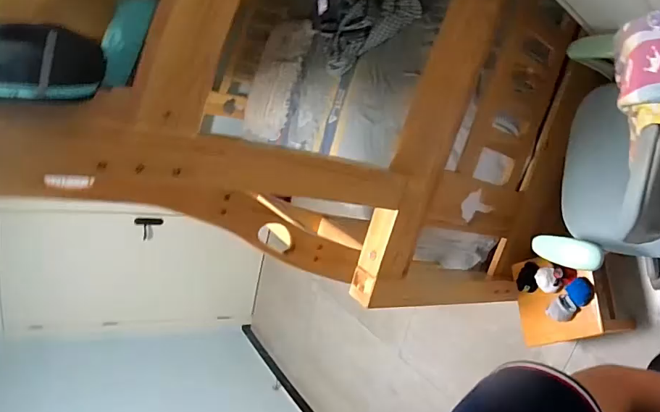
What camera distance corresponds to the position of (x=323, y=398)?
2409 mm

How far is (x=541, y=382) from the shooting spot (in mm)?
291

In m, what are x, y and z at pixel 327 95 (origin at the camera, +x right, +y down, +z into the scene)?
(-0.032, -0.531, 2.116)

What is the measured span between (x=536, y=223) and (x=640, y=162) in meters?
0.72

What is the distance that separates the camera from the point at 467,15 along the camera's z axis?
2.877ft

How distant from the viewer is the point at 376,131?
5.739 ft

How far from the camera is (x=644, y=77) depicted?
1.666 ft

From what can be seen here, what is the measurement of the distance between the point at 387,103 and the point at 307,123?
605mm

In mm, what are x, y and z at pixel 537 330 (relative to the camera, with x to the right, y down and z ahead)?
(613, 362, 1183)

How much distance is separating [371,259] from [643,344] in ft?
3.14

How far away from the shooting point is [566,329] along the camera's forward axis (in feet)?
3.60

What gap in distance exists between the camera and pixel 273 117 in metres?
2.49

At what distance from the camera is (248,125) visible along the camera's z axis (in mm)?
2731

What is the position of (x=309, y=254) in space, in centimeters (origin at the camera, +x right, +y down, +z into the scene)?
(-4.8, 11.4, 106.7)

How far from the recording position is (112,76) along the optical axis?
0.63 meters
